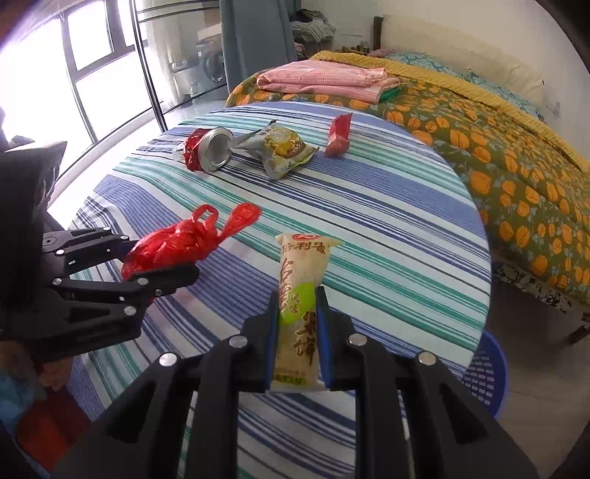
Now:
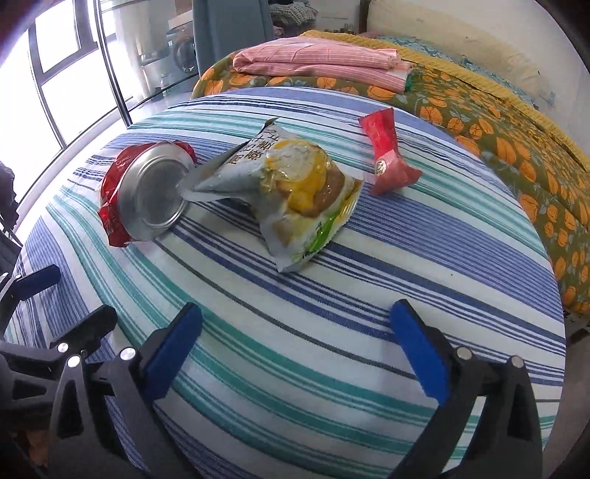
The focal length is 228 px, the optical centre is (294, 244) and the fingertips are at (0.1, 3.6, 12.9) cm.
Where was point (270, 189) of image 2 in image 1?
[268, 146]
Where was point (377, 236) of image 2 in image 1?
[321, 171]
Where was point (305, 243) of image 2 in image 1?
[281, 168]
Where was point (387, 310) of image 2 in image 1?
[317, 196]
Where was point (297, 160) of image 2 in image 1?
[281, 136]
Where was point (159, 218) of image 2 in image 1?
[216, 161]
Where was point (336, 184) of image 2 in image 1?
[300, 147]
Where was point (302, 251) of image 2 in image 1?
[279, 171]
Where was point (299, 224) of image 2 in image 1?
[279, 160]
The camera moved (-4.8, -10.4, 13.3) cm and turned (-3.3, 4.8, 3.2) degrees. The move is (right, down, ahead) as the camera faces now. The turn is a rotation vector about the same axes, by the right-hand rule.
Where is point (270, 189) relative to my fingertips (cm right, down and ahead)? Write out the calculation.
Match in image 1: (268, 146)
Lens distortion: too large to triangulate
Depth ≈ 11.6 cm
Right of the camera = (x − centre x) × depth / focal length = (270 − 294) × 11.6 / 228 = -1.2 cm
Down from the camera = (y − centre y) × depth / focal length = (189 − 244) × 11.6 / 228 = -2.8 cm
From the fingertips = (right, down, depth) − fingertips = (-1.2, -2.8, 11.6) − (0.1, 3.6, 12.9) = (-1.3, -6.4, -1.3) cm
Is that point where the fingertips would close? no
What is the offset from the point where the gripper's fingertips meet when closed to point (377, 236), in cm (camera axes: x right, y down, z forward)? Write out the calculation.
Match in image 1: (321, 171)
Lens distortion: too large to triangulate
Depth ≈ 13.9 cm
Right of the camera ≈ 5.3 cm
Down from the camera ≈ -0.5 cm
From the fingertips = (right, down, depth) − fingertips = (5.3, -0.5, 13.9) − (0.1, 3.6, 12.9) = (5.2, -4.1, 1.0) cm
Is that point where the fingertips would close? no
